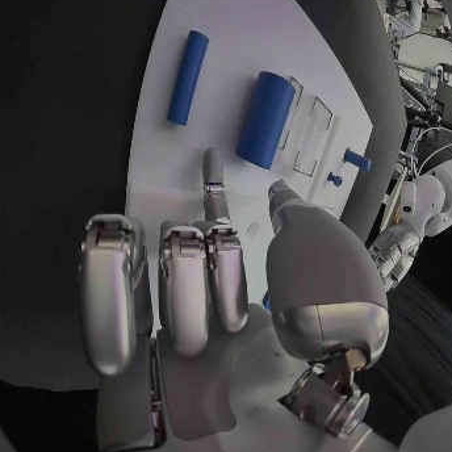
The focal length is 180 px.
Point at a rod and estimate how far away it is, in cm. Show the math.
Location: (187, 76)
Opposite edges: (174, 124), (199, 33)
Apparent span = √((199 − 174)² + (124 − 33)²) = 94 px
Physical span ≈ 5.1 cm
Distance = focal length × physical span ÷ apparent span = 180 × 5.1 ÷ 94 = 9.8 cm
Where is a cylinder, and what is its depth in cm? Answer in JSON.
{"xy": [267, 118], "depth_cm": 12.7}
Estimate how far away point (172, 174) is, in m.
0.13
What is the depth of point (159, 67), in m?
0.10
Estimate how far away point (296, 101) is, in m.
0.15
